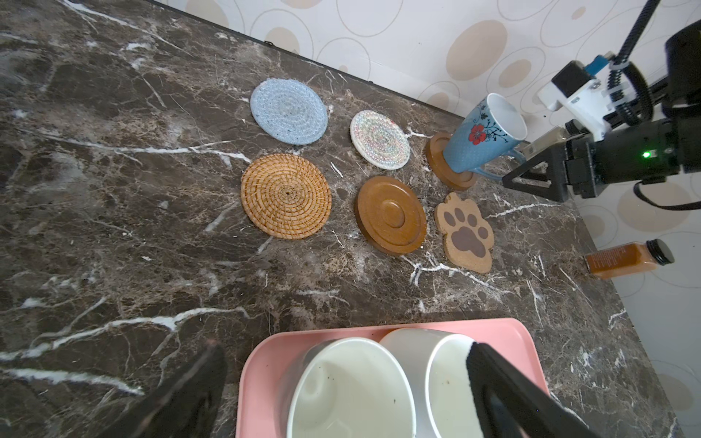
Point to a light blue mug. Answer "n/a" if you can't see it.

481,136

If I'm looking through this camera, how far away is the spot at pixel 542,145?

roughly 53.8 cm

